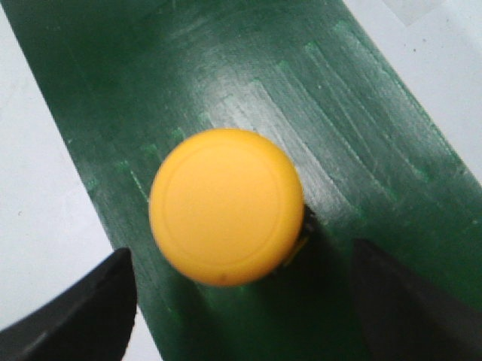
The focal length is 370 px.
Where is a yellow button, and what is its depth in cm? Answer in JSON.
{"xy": [227, 201], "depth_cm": 9.8}
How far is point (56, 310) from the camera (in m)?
0.080
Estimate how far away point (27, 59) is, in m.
0.196
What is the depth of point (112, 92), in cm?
18.4
